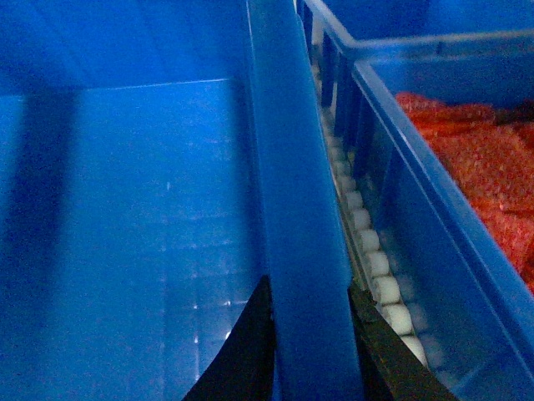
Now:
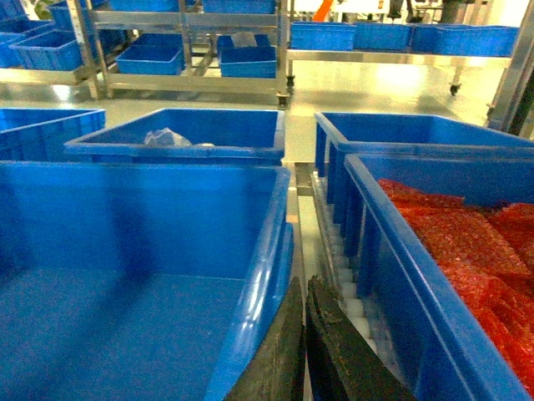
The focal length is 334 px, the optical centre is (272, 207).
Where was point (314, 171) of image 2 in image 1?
hidden
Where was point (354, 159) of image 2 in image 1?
[365, 68]
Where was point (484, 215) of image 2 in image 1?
[514, 127]
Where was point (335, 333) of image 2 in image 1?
on the gripper
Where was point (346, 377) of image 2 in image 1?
on the gripper
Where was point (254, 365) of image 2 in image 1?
on the gripper
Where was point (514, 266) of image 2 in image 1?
out of view
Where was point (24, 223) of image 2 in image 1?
out of view
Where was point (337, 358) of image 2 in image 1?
on the gripper
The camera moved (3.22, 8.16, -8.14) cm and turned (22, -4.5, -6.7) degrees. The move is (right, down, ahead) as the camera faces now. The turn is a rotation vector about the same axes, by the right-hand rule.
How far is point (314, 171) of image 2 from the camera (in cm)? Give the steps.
In image 1: hidden, so can't triangulate
Estimated depth ≈ 100.7 cm
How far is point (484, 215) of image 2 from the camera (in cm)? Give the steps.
In image 1: (514, 127)
Lens distortion: small
With the camera's turn undone = (514, 127) rotated by (-22, 4.5, 6.7) degrees = (557, 288)
Parallax in x = 557 − 484 = 73 px
Pixels from centre = 557 − 272 = 285 px
Depth = (focal length × move right − pixels from centre × move ahead) ÷ parallax = (334 × 3.22 − 285 × (-8.14)) ÷ 73 = (1075.48 − (-2319.9)) ÷ 73 = 3395.38 ÷ 73 = 46.5 cm
